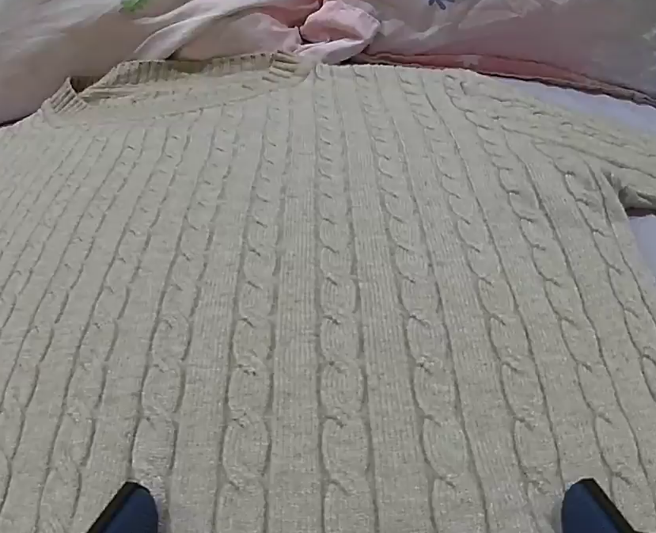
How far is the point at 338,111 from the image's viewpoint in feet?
0.958

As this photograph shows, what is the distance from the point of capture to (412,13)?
0.354 meters

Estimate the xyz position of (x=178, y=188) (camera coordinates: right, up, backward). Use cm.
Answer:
(-7.2, 3.9, -22.9)

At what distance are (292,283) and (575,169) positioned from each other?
0.507 feet

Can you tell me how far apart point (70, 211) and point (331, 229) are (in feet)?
0.446

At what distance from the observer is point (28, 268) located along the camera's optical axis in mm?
190

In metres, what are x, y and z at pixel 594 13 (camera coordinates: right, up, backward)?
(0.210, 0.222, -0.322)

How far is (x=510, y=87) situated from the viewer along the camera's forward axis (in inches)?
12.22

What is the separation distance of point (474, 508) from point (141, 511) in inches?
3.17

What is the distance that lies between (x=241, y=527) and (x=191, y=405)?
4.1 centimetres

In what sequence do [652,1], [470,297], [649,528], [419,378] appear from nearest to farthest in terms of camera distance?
[649,528]
[419,378]
[470,297]
[652,1]

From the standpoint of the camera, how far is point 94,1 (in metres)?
0.329

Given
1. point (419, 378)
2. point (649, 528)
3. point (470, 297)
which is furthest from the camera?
point (470, 297)

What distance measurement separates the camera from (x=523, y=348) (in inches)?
5.60

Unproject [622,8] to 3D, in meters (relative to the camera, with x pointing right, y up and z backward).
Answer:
(0.234, 0.231, -0.313)

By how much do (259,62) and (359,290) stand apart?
272 mm

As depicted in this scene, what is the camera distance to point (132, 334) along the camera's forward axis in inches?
6.13

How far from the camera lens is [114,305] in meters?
0.168

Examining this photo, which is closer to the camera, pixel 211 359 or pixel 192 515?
pixel 192 515

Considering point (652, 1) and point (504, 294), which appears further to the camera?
point (652, 1)

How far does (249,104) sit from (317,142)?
0.084 m

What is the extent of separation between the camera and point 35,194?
0.246 metres

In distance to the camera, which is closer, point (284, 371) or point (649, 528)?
point (649, 528)
